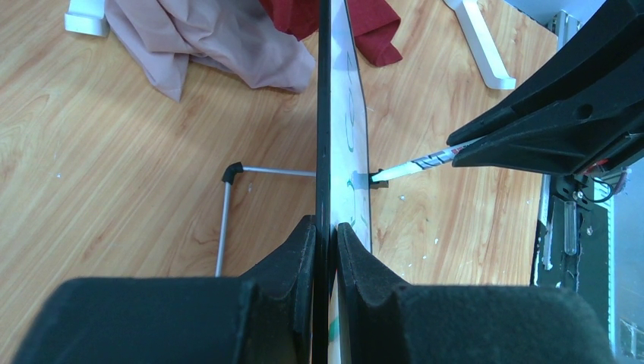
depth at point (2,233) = 25.7 cm.
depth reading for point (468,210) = 40.7 cm.
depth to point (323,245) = 12.2 cm.
